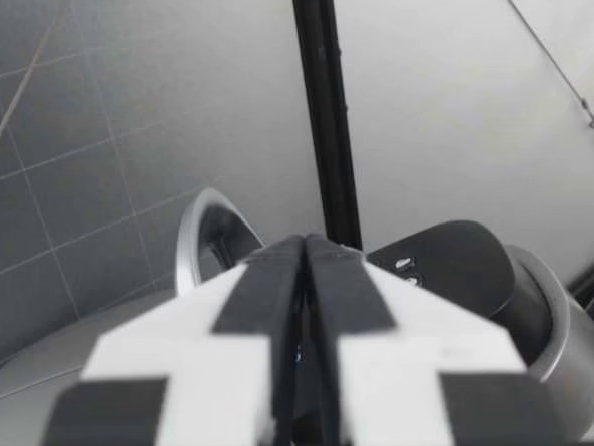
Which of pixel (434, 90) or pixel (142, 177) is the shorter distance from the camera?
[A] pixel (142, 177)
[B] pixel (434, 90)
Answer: [A] pixel (142, 177)
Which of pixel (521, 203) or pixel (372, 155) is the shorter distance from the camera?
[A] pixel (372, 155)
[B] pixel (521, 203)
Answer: [A] pixel (372, 155)
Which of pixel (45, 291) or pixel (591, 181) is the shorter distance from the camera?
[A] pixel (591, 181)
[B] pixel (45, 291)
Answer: [B] pixel (45, 291)
